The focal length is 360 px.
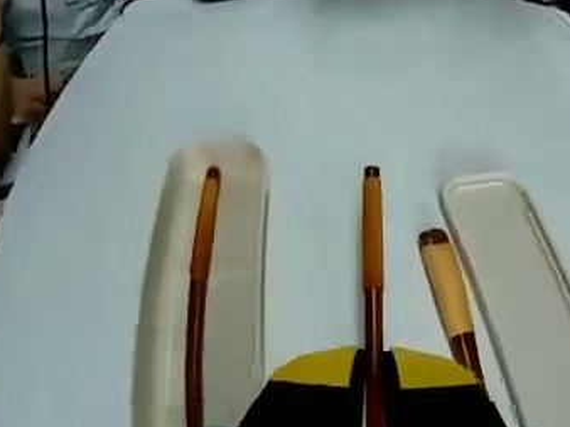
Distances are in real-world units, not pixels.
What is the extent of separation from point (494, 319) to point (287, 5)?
0.335m

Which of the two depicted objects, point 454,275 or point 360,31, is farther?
point 360,31

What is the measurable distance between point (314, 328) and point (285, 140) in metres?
0.113

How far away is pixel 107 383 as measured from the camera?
142 mm

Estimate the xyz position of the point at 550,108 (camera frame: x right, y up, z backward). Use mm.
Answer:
(211, 85, -221)

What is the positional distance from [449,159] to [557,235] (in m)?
0.082

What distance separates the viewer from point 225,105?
9.30 inches

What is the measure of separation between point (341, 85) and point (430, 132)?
0.074m

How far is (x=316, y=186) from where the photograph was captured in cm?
19.3

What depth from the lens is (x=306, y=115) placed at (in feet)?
0.739

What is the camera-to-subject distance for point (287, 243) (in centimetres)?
17.6

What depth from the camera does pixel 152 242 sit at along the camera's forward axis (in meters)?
0.168

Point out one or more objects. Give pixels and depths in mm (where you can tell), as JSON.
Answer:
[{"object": "orange-handled utensil", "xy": [198, 282], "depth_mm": 163}, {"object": "pale-handled utensil", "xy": [444, 289], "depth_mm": 149}, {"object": "cream cutlery case", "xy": [247, 166], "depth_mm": 196}, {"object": "thin dark-wood utensil", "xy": [370, 267]}]

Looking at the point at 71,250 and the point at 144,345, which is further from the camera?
the point at 71,250

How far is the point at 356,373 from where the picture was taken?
0.301 feet

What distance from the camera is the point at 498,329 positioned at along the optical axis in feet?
0.454

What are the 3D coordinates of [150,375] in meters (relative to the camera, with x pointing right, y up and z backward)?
(-0.065, -0.072, -0.143)

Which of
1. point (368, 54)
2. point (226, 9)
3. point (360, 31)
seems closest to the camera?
point (368, 54)
